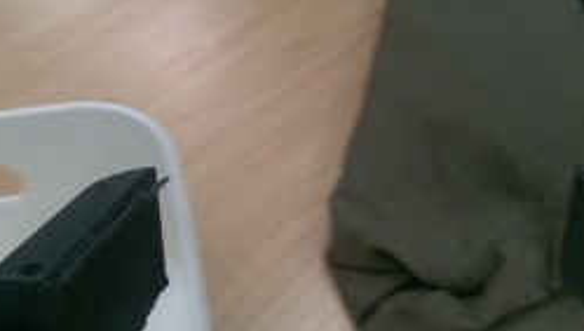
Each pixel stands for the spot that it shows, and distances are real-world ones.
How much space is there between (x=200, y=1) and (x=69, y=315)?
1.205ft

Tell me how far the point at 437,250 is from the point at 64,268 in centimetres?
17.7

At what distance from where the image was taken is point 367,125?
0.26 m

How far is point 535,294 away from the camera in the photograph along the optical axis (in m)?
0.21

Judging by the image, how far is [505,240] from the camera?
21.4cm

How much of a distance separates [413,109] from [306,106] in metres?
0.09

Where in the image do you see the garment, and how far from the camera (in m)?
(481, 118), 0.232 m

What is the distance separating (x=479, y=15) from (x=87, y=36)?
0.883ft

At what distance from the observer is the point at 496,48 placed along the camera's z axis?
257mm

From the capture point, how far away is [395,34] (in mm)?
300

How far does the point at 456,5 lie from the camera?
29.5cm

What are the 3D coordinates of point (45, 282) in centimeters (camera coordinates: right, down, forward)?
(-3.0, 1.4, 6.3)

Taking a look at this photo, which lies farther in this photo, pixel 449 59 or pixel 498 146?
pixel 449 59

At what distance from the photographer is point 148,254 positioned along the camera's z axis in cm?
8.9

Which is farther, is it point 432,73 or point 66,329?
point 432,73

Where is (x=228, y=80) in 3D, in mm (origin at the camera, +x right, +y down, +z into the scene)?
(-41, -56, 336)

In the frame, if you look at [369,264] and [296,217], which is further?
[296,217]

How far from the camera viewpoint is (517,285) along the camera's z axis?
0.21 meters
